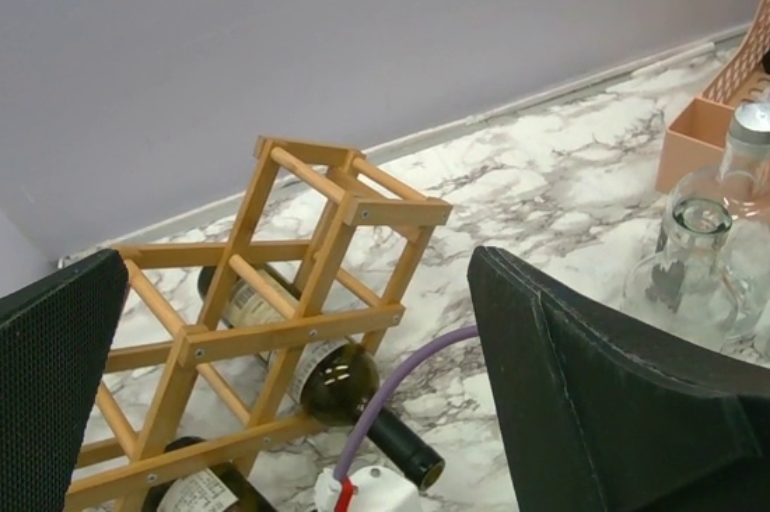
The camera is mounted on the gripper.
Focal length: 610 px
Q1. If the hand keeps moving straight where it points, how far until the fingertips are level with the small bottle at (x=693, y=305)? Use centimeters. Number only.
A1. 10.6

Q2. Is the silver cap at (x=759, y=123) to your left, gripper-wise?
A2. no

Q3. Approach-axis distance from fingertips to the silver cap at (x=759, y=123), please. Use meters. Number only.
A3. 0.210

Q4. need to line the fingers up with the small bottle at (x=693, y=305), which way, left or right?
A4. right

